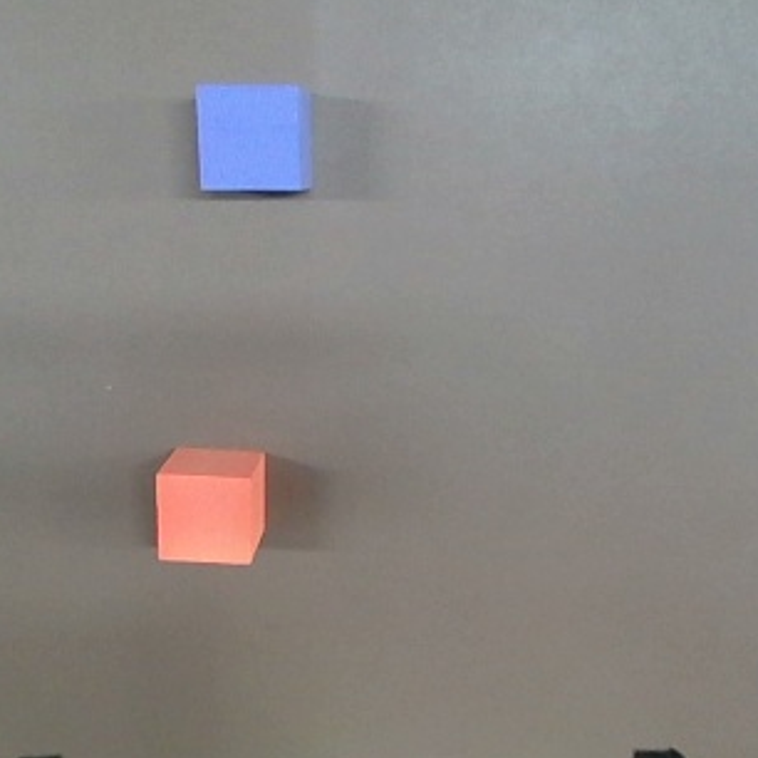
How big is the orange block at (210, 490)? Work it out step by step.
True size: about 7.7 cm
Edge pixels: (208, 560), (212, 449)
Size in the image = sqrt((212 - 208)^2 + (560 - 449)^2) = 111 px
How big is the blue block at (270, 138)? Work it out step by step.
True size: about 6.5 cm
Edge pixels: (199, 138), (310, 138)
Size in the image = 310 - 199 = 111 px
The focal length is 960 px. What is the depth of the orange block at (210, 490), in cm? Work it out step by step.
Depth = focal length * true size / size in the image = 960 * 7.7 / 111 = 66.6 cm
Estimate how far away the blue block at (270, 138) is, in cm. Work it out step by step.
Depth = focal length * true size / size in the image = 960 * 6.5 / 111 = 56.2 cm
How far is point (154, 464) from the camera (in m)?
0.68
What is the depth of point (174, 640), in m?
0.72
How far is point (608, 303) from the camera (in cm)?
64.5
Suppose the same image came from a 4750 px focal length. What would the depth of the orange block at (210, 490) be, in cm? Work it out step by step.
Depth = focal length * true size / size in the image = 4750 * 7.7 / 111 = 329.5 cm
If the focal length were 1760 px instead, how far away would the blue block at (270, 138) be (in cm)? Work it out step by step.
Depth = focal length * true size / size in the image = 1760 * 6.5 / 111 = 103.1 cm
